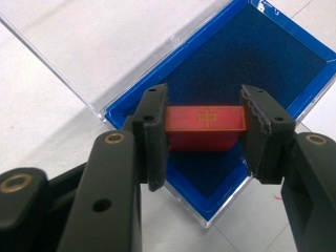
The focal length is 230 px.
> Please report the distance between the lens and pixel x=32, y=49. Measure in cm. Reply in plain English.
It's 16.6 centimeters away.
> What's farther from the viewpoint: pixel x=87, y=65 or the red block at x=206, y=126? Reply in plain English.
Pixel x=87, y=65, it's more distant.
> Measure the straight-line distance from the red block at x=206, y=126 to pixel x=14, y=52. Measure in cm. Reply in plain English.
~14.9 centimeters
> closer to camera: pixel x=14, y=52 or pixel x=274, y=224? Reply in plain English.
Pixel x=274, y=224 sits closer.
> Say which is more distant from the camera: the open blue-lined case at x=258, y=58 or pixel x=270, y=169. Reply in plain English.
I'd go with the open blue-lined case at x=258, y=58.
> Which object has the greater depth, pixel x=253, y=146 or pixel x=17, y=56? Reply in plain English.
That would be pixel x=17, y=56.
